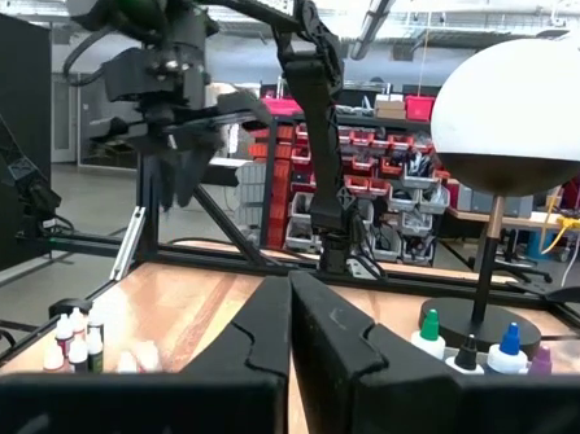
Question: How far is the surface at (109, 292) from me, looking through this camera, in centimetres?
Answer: 63 cm

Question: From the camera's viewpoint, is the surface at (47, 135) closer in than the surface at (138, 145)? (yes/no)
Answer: no

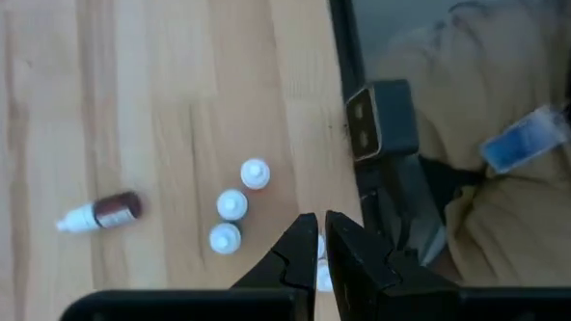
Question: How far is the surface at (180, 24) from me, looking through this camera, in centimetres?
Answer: 23 cm

